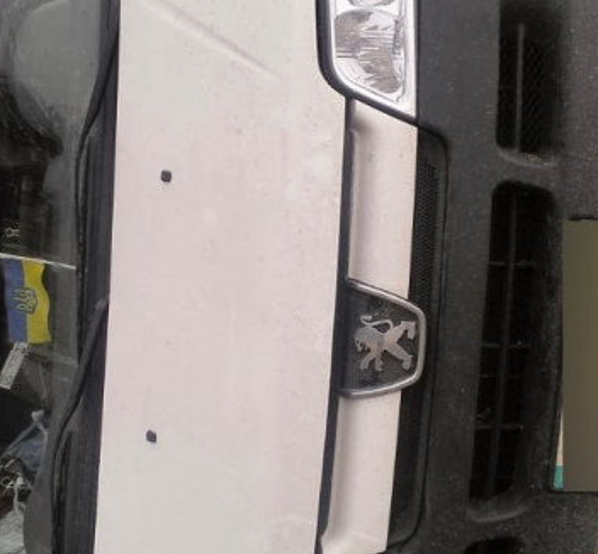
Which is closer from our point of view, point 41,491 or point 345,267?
point 345,267

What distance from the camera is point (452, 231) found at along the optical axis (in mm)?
2379

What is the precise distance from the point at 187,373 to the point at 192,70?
578 mm

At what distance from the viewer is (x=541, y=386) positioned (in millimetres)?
2520

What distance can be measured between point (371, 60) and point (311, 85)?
120 millimetres

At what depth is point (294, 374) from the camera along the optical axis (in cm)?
238

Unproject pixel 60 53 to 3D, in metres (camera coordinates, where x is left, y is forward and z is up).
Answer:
(0.50, 2.69, 0.47)

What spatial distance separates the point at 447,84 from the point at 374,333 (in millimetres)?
479

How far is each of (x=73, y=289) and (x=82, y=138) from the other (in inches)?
12.3

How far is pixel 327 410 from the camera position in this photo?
238 cm

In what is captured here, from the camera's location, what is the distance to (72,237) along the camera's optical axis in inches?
106

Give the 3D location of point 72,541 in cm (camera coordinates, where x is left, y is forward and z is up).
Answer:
(47, 272, -54)

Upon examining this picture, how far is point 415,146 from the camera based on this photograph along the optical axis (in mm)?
2360

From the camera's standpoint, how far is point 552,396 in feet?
8.31

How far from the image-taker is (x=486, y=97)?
2.39 metres

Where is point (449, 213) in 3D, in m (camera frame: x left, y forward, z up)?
(-0.28, 2.38, 0.12)

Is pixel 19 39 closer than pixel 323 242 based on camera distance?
No

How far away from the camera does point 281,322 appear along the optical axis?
239 cm

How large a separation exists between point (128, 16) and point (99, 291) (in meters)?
0.55

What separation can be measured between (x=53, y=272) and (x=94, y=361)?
0.24 metres
